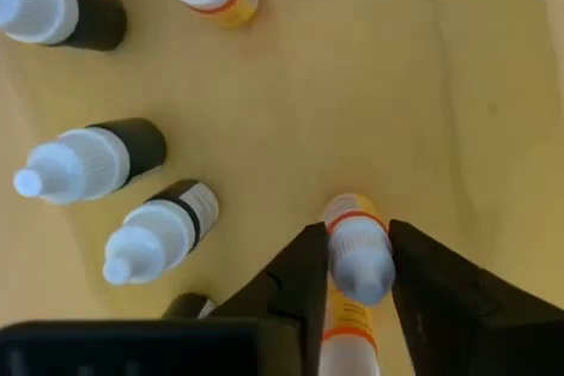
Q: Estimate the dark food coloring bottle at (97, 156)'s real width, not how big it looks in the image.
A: 17 mm
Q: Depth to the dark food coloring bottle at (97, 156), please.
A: 89 mm
